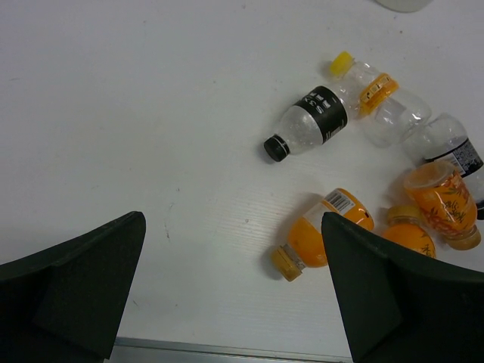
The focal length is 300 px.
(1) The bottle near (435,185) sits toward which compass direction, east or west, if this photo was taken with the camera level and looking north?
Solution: East
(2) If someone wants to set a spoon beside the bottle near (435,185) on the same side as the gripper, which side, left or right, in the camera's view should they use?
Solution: Left
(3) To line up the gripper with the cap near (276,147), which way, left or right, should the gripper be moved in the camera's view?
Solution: Right
